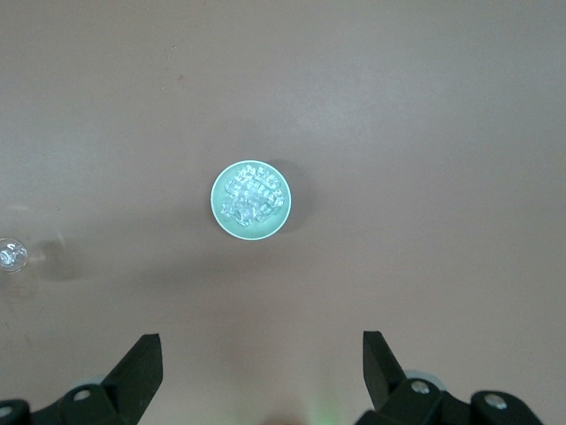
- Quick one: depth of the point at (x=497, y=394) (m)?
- 0.096 m
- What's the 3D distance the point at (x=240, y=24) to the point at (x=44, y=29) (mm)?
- 335 mm
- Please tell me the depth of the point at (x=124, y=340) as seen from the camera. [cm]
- 68.0 cm
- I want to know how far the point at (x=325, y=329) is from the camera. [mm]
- 669 mm
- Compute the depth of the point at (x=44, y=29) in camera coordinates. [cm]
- 57.7 cm
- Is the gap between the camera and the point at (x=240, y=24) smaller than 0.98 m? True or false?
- true
